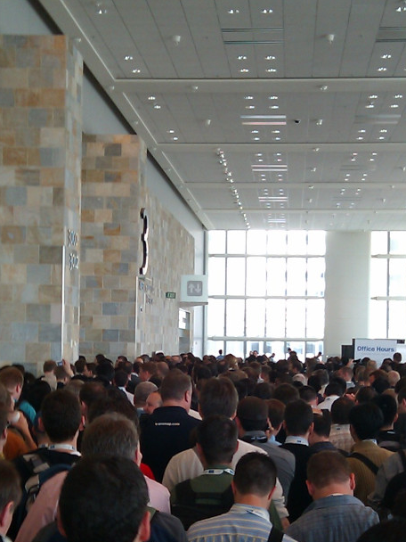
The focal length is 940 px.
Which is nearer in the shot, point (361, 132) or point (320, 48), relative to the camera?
point (320, 48)

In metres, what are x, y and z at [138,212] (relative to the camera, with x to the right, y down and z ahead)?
(-1.84, -1.65, 27.00)

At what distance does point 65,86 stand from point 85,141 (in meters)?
9.13

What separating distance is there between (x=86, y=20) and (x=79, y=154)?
2833mm

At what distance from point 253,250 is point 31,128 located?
137 ft

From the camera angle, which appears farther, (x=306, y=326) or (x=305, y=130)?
(x=306, y=326)

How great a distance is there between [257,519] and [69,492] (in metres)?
1.46

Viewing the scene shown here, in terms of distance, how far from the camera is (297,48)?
21.3 meters

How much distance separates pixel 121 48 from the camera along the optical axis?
71.2 feet

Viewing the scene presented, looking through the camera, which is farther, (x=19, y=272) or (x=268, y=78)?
(x=268, y=78)

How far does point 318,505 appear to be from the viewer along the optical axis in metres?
4.35

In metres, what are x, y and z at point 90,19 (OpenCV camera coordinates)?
(-2.31, -5.18, 19.75)

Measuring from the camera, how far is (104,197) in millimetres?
26652

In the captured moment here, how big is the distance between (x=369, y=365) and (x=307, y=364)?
430cm

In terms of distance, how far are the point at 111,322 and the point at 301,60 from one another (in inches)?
357

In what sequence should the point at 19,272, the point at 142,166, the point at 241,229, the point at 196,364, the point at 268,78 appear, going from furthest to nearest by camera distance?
the point at 241,229, the point at 142,166, the point at 268,78, the point at 196,364, the point at 19,272

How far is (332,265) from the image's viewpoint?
56.1 metres

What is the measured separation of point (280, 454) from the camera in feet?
20.1

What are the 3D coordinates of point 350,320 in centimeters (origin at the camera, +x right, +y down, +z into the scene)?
(880, 296, 5549)

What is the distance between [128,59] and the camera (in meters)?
22.5

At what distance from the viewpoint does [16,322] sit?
55.1ft

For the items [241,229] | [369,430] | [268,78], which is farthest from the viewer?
[241,229]

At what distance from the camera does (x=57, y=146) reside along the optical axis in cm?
1702
